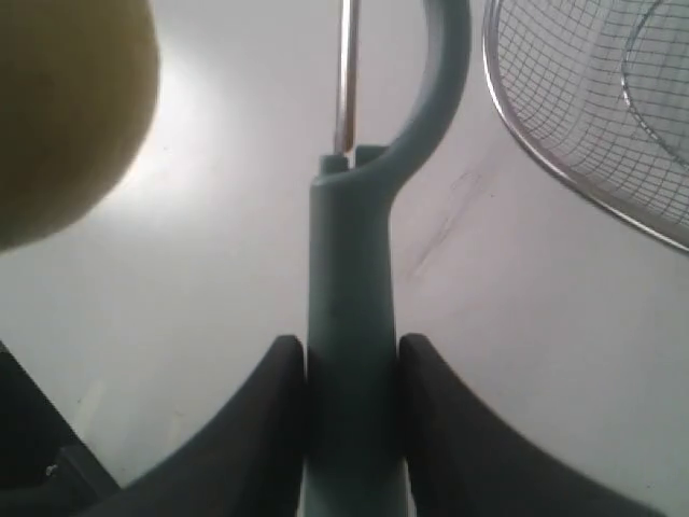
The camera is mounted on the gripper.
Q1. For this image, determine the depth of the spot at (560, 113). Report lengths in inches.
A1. 9.8in from the camera.

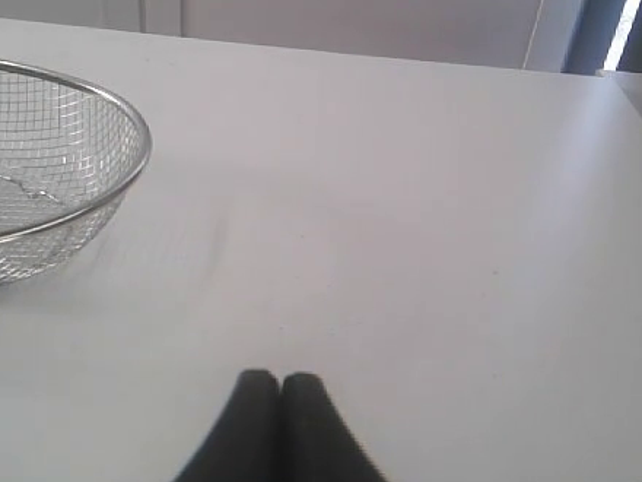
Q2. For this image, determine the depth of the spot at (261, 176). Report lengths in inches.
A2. 19.9in from the camera.

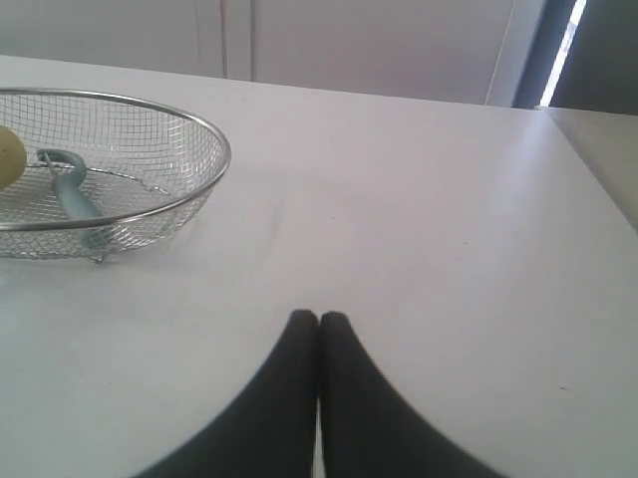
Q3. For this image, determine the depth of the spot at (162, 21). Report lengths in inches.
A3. 40.0in from the camera.

